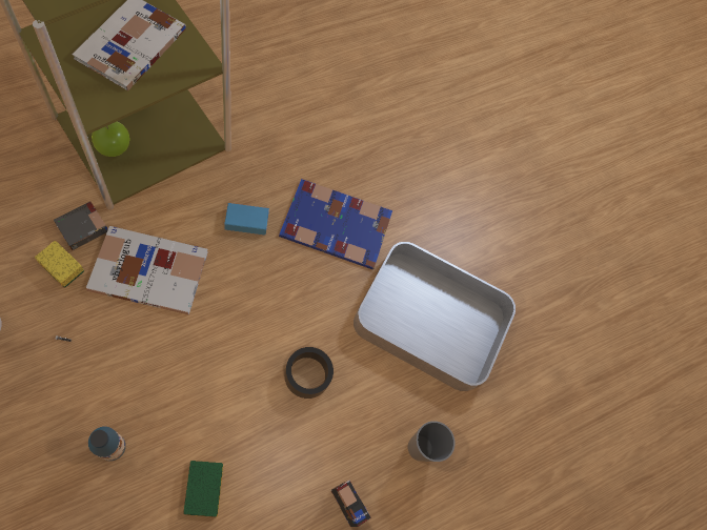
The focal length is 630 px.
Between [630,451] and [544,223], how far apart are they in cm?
54.6

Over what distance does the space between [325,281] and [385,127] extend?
1.478 feet

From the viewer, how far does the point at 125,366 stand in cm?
127.5

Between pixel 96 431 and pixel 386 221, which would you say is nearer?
pixel 96 431

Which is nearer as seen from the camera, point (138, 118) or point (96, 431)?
point (96, 431)

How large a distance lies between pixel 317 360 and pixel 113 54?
0.740 m

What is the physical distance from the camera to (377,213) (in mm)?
1498

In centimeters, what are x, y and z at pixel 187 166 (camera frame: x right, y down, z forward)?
(-39.0, -23.1, 146.6)

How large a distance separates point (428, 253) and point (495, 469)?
47.2 centimetres

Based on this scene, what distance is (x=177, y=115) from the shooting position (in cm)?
151.5

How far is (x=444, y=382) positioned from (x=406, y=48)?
904 millimetres

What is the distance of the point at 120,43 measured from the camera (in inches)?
47.86

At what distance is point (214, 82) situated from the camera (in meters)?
1.578

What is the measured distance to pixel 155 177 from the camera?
144.1 cm

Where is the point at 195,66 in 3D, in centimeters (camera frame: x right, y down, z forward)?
(-31.5, -39.4, 124.0)

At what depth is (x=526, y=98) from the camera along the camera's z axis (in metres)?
1.722

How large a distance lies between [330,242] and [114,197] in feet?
1.652

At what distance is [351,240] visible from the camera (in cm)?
146.1

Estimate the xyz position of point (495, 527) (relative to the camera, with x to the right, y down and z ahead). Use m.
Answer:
(0.280, 0.522, 1.284)

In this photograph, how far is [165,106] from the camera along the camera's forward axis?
59.78 inches
